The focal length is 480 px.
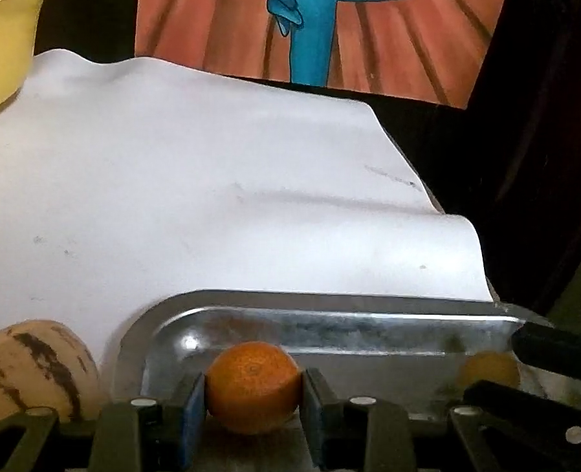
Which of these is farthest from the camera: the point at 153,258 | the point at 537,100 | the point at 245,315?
the point at 537,100

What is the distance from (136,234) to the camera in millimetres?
239

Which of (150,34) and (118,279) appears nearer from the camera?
(118,279)

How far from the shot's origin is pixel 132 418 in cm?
8.7

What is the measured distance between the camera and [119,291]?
0.204 m

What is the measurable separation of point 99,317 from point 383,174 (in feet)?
0.769

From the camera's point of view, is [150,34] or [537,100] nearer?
[150,34]

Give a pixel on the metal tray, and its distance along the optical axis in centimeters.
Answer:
[345, 318], 19.7 centimeters

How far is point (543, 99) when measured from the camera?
0.804 m

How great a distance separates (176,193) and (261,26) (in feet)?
1.617

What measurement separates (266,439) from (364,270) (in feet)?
0.373

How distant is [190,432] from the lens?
10.8 cm

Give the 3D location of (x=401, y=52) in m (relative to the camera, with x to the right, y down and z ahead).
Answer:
(0.188, -0.307, 0.748)

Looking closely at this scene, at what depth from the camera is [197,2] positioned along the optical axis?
628 mm

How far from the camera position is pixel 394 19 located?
0.708 meters

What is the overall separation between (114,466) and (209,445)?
0.296 feet

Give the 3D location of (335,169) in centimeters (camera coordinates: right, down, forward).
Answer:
(3.2, -4.8, 34.0)

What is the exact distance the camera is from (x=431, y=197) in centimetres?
34.6
